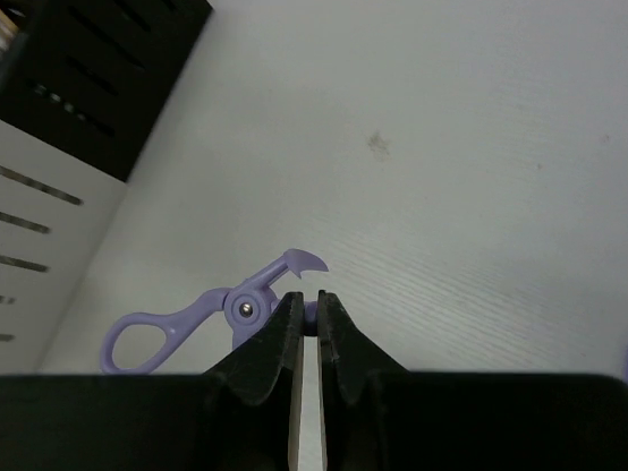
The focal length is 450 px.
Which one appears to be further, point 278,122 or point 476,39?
point 278,122

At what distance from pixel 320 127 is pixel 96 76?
18.2cm

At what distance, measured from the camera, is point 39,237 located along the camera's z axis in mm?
351

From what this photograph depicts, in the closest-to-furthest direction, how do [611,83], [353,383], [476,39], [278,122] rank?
[353,383] → [611,83] → [476,39] → [278,122]

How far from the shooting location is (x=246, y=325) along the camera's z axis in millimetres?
156

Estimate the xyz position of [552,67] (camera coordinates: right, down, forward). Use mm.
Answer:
(154, -109, 288)

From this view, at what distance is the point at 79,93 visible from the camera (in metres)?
0.343

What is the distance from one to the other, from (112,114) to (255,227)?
160 mm

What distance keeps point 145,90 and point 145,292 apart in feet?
0.586

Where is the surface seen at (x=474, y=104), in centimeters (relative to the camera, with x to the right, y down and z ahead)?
(10.8, -8.8, 30.2)

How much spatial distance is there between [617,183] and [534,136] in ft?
0.179

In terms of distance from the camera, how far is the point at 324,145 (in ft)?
1.107

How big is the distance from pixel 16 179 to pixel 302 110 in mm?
219

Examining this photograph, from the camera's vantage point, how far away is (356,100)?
1.110ft

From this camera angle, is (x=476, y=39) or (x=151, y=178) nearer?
(x=476, y=39)

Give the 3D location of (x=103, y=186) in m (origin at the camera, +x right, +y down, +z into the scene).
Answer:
(-0.183, -0.043, 0.386)

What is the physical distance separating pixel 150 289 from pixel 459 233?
9.60 inches

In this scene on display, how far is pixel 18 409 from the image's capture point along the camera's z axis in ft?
0.106

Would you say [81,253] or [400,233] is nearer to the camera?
[400,233]

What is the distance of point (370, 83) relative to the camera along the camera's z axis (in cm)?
33.8

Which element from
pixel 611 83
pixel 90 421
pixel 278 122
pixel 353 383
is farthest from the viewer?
pixel 278 122

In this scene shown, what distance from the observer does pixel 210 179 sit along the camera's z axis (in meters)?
0.371

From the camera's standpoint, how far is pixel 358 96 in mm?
338
